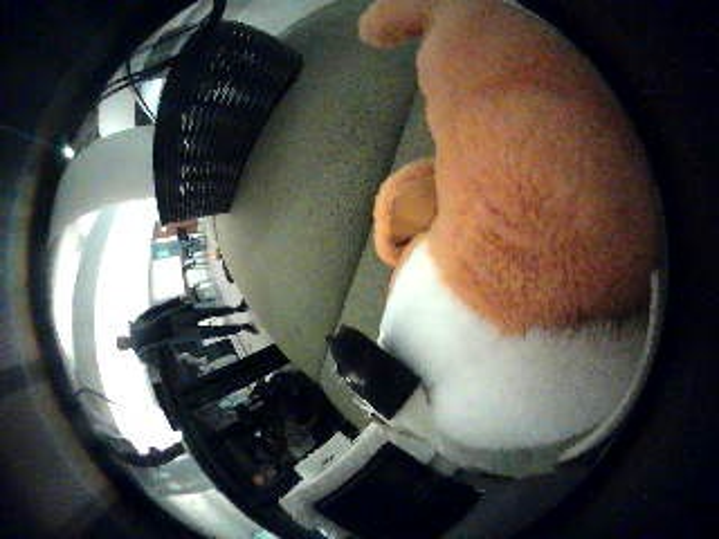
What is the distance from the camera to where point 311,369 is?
22.5 cm

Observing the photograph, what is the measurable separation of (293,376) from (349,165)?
2.090 feet

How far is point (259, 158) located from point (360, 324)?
24.6 cm

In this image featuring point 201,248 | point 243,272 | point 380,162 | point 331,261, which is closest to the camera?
point 380,162

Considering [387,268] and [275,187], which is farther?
[275,187]

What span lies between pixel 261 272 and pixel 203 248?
618.4cm

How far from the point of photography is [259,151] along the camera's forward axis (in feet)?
0.610

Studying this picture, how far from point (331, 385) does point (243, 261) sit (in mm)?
276

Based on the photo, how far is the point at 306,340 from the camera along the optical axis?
20.6cm

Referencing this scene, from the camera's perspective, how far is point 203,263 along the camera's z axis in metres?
4.391

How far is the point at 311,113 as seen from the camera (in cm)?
12.4

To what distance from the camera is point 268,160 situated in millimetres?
176

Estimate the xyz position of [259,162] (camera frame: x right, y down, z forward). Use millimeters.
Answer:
(-132, -141, 190)

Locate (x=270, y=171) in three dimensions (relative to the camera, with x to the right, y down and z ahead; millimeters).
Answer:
(-103, -114, 176)

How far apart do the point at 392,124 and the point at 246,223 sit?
264 mm

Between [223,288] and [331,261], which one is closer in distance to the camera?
[331,261]

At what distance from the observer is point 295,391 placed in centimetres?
46.1

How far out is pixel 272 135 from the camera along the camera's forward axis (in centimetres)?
16.3

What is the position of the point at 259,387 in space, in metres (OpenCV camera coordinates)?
(-0.337, 0.431, 0.457)

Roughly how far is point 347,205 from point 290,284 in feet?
0.397

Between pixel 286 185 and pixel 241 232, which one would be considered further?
pixel 241 232

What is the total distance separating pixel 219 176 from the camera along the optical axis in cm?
19.6

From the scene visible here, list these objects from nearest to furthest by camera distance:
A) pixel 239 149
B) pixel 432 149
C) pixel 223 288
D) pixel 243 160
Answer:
pixel 432 149 < pixel 239 149 < pixel 243 160 < pixel 223 288
